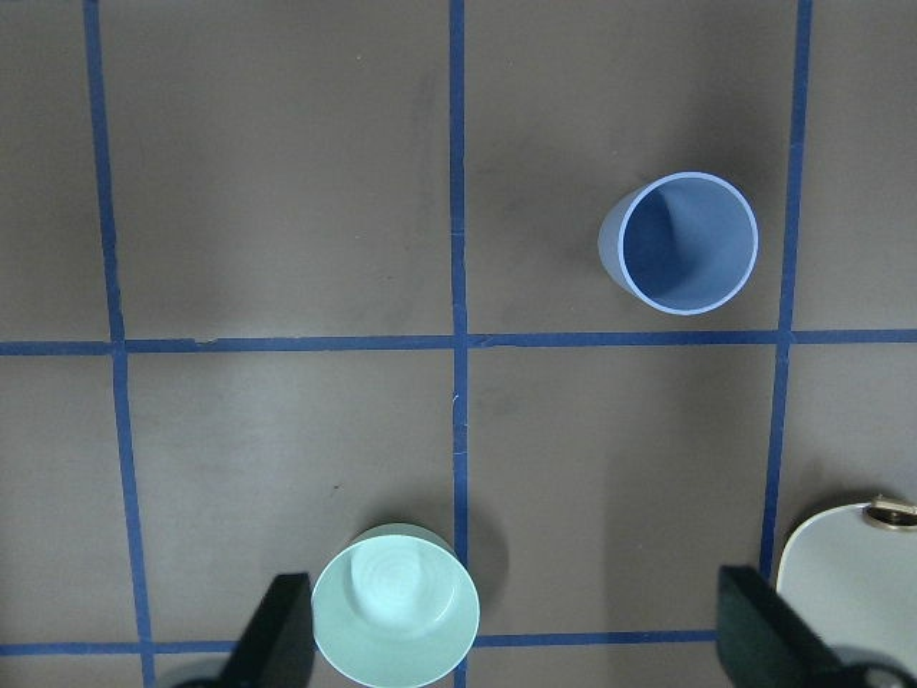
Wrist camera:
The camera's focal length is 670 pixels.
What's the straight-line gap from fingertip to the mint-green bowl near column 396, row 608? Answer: Approximately 0.388 m.
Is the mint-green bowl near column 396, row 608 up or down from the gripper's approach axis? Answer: Down.
